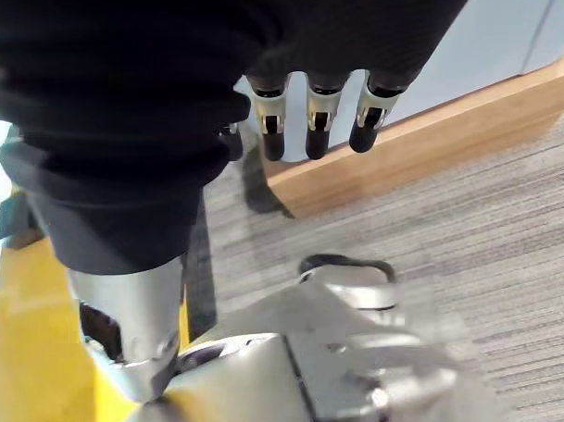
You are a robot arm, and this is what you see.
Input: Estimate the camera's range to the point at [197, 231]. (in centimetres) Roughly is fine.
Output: 74
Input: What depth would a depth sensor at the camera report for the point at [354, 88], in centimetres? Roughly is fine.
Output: 36
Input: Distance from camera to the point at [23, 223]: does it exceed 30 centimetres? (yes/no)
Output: Yes.
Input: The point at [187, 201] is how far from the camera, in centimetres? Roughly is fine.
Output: 6
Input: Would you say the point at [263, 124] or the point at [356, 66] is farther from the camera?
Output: point at [263, 124]
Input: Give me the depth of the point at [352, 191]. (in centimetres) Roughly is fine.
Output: 58
